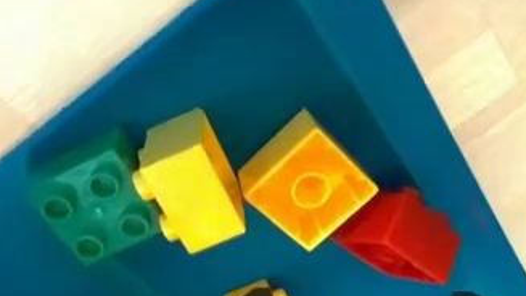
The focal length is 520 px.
(1) If the image were rotated 180 degrees, which side would the small yellow block located at column 184, row 177 be on, right or left?
Solution: right
(2) Suppose I rotate this shot 90° clockwise to make it portrait. Will the green block located at column 90, row 205 sit lower or higher in the frame than the small yellow block located at column 184, row 177?
Solution: higher
